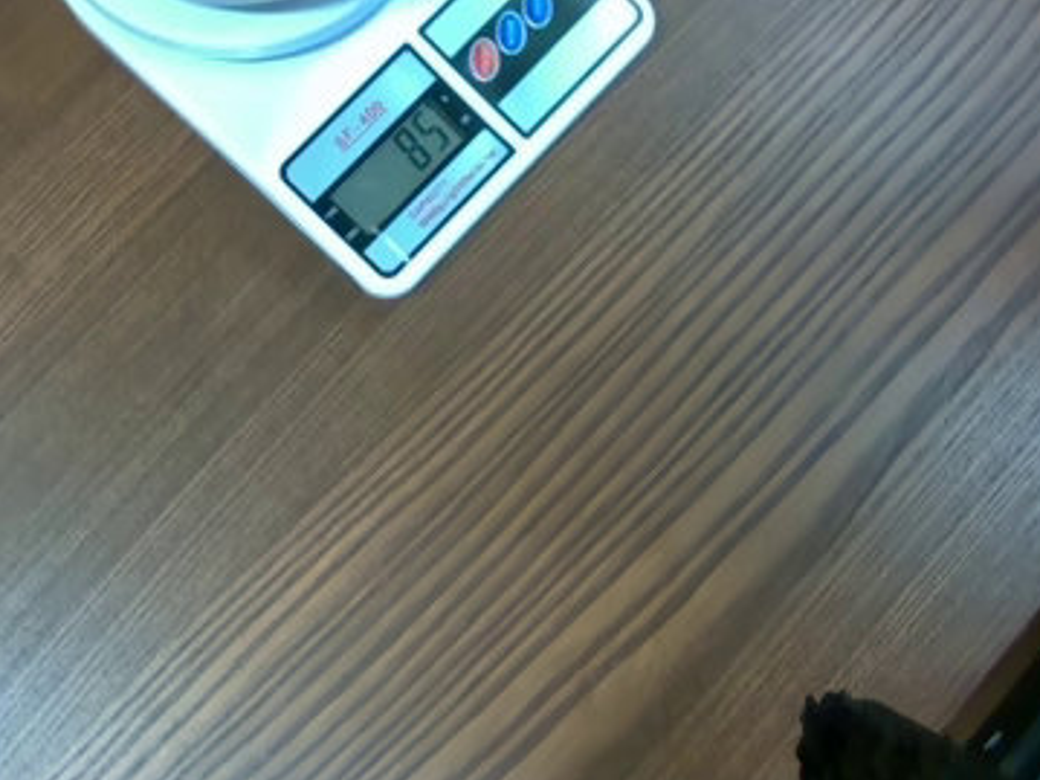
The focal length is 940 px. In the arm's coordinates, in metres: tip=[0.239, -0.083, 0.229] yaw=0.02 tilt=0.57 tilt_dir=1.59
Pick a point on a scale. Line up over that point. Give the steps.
Scale: at (383, 94)
Where the gripper would land: (387, 578)
Error right in the picture: about -0.003 m
Error up in the picture: about 0.170 m
Picture right, in the arm's axes = (cos(yaw), sin(yaw)) = (cos(0.02), sin(0.02)) = (1.000, 0.020)
Picture up, in the arm's axes = (-sin(yaw), cos(yaw)) = (-0.020, 1.000)
Move = error right * picture right + error up * picture up = -0.003 * (1.000, 0.020) + 0.170 * (-0.020, 1.000) = (-0.006, 0.170) m
Target = tip + move = (0.239, -0.083) + (-0.006, 0.170) = (0.233, 0.087) m
Distance to move = sqrt((-0.006)^2 + 0.170^2) = 0.170 m
Lined up before the move (within 0.02 m)? 0.170 >= 0.02, so no
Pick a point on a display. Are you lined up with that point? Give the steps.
Display: at (424, 140)
Where the gripper would land: (387, 578)
Error right in the picture: about 0.012 m
Error up in the picture: about 0.154 m
Picture right, in the arm's axes = (cos(yaw), sin(yaw)) = (cos(0.02), sin(0.02)) = (1.000, 0.020)
Picture up, in the arm's axes = (-sin(yaw), cos(yaw)) = (-0.020, 1.000)
Move = error right * picture right + error up * picture up = 0.012 * (1.000, 0.020) + 0.154 * (-0.020, 1.000) = (0.009, 0.154) m
Target = tip + move = (0.239, -0.083) + (0.009, 0.154) = (0.248, 0.071) m
Distance to move = sqrt(0.009^2 + 0.154^2) = 0.154 m
Lined up (within 0.02 m)? 0.154 >= 0.02, so no
